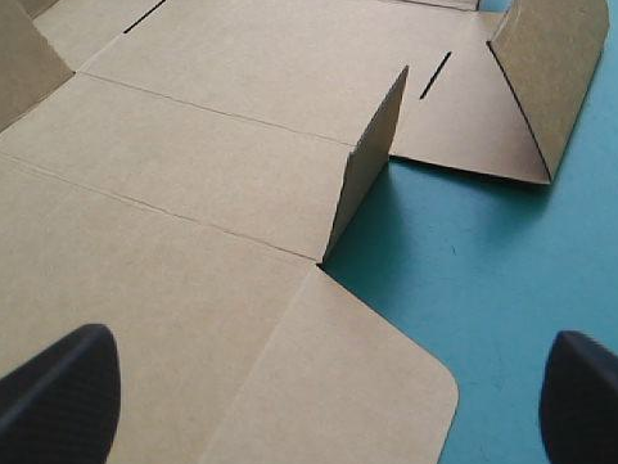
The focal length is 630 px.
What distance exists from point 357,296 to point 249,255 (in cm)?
7.0

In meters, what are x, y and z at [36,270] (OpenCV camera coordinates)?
(-0.160, 0.022, 0.381)

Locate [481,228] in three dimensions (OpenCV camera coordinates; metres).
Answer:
(0.099, -0.002, 0.364)

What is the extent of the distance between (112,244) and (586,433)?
328mm

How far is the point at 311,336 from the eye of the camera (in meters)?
0.332

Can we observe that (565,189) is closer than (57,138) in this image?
Yes

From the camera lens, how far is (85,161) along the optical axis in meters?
0.440

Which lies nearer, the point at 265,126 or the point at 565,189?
the point at 565,189

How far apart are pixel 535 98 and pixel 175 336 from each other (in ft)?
0.778

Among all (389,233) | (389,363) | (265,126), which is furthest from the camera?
(265,126)

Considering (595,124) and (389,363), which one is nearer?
(389,363)

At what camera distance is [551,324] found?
0.320 m

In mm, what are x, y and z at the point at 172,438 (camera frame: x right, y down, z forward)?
(-64, 97, 306)

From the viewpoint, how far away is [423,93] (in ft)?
1.468

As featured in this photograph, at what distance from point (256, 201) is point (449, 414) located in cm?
17.5

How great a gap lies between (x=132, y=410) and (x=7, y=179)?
0.679 feet

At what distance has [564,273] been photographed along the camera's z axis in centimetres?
33.9

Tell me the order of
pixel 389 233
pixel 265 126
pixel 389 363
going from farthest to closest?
pixel 265 126, pixel 389 233, pixel 389 363

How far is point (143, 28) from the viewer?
1.781 feet

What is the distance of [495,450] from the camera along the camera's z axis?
28.5 cm

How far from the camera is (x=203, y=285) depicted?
360mm

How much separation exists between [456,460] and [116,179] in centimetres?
27.4

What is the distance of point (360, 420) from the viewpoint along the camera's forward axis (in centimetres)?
30.0
